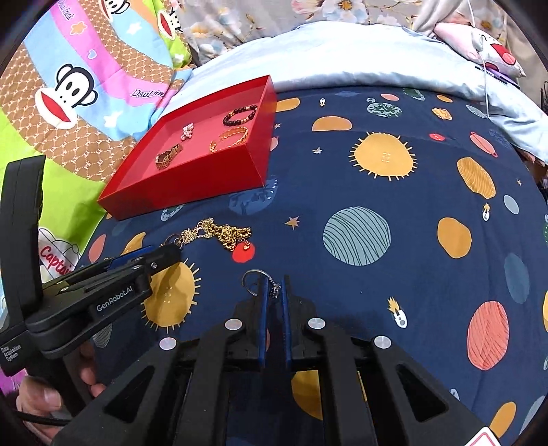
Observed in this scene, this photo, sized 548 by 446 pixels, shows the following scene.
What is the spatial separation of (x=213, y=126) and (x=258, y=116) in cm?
17.3

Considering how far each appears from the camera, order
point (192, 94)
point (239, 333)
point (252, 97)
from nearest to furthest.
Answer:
point (239, 333)
point (252, 97)
point (192, 94)

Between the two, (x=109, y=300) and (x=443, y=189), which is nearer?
(x=109, y=300)

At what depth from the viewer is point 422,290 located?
0.11 meters

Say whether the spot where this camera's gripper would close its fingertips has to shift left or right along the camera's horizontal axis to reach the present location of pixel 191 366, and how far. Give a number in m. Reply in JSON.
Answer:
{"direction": "left", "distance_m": 0.032}

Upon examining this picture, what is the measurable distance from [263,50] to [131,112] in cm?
53.6

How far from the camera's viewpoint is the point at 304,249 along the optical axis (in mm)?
151

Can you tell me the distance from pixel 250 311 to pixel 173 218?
0.555 ft

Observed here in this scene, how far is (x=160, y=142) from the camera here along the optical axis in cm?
35.0

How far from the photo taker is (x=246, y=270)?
156 millimetres

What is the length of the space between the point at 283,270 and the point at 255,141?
0.376ft

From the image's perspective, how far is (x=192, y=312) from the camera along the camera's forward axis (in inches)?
5.78

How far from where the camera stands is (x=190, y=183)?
0.631ft

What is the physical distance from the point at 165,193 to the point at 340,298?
197mm

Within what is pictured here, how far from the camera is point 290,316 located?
8.5cm

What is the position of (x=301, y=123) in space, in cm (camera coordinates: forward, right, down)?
(24.9, 3.4, -13.9)

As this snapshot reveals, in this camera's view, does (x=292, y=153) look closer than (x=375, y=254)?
No

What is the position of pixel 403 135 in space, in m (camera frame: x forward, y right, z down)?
(0.190, 0.145, -0.107)

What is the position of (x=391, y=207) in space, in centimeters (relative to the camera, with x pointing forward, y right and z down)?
(14.8, 9.1, -1.8)

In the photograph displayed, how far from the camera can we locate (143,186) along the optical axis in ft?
0.64

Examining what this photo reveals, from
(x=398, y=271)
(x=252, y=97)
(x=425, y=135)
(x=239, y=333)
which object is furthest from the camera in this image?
(x=252, y=97)

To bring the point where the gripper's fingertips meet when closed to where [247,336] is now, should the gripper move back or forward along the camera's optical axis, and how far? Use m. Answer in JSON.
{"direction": "back", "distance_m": 0.054}

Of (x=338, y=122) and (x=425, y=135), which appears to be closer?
(x=425, y=135)

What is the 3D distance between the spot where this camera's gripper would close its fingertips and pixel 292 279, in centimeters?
1.7

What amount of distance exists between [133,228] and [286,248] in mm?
206

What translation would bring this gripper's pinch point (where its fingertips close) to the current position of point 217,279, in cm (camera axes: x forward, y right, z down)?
(2.9, -4.6, 0.1)

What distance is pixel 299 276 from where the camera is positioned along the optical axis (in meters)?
0.14
